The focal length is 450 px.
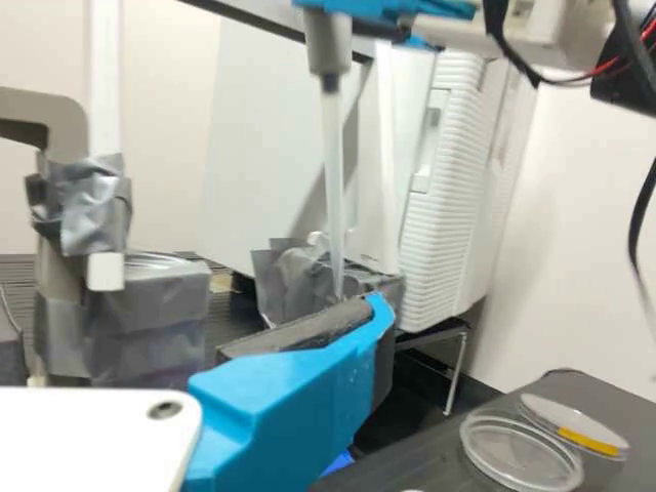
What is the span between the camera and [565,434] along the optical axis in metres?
0.39

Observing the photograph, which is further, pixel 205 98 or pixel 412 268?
pixel 205 98

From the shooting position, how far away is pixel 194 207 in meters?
0.92

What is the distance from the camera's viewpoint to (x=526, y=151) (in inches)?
29.48

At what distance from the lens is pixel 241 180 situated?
25.71 inches

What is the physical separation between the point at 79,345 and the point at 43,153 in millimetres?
133

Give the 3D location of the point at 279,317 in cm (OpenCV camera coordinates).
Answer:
(-5.9, 8.6, 54.0)

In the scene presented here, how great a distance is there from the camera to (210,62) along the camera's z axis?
2.886ft

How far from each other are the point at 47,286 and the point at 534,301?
0.69 meters

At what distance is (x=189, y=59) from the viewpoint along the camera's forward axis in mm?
854

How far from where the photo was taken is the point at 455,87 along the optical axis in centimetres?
47.9

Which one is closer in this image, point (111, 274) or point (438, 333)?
point (111, 274)

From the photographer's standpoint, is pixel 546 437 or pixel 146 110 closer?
pixel 546 437

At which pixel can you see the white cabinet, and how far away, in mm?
[450,185], 499 mm

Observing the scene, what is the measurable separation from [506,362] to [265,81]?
602 millimetres

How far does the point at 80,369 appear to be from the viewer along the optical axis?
320mm

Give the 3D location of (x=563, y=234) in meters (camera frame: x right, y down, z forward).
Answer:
(0.374, -0.020, 0.717)

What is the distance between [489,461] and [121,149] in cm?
36.3
